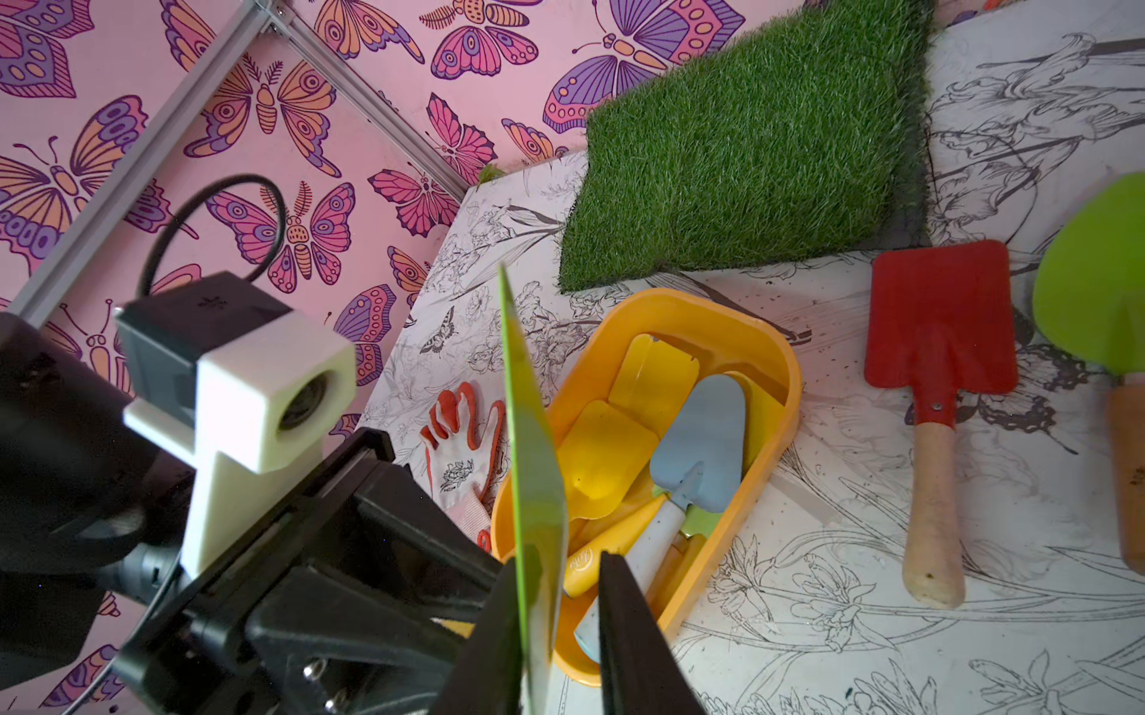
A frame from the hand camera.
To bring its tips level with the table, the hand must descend 8.9 inches.
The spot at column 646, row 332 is 1.2 inches above the table.
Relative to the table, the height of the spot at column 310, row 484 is 9.6 inches.
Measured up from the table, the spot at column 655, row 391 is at 0.8 inches.
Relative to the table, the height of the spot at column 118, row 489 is 11.4 inches.
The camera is 12.3 inches above the table.
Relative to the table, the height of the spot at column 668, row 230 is 1.3 inches.
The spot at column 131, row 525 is 11.0 inches above the table.
